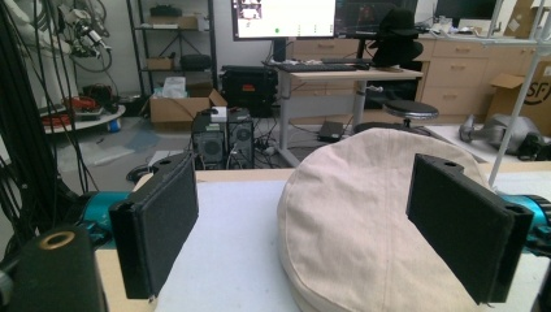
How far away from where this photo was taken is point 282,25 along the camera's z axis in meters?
1.588

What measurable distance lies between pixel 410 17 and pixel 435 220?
1788 mm

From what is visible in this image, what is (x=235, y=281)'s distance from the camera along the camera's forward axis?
0.832ft

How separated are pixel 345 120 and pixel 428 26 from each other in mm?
1147

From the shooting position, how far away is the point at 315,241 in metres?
0.244

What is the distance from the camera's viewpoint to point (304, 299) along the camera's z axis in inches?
8.75

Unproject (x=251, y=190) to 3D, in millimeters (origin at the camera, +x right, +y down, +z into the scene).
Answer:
(-34, 49, 397)

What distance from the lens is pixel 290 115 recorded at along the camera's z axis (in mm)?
1934

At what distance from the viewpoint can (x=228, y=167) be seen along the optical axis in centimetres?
161.6

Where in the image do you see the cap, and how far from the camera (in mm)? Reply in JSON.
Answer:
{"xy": [363, 215], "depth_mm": 267}

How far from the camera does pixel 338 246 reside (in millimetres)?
234

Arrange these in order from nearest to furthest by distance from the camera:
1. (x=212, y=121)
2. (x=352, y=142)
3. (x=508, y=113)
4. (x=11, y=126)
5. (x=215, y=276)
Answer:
(x=215, y=276) < (x=352, y=142) < (x=11, y=126) < (x=212, y=121) < (x=508, y=113)

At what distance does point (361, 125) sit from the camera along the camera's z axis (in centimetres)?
138.8

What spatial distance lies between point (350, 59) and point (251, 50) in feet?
4.415

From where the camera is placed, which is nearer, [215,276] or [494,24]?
[215,276]

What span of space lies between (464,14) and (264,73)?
205.2cm

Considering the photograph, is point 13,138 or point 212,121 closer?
point 13,138

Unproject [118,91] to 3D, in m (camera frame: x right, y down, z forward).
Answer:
(-1.584, -0.649, 2.836)
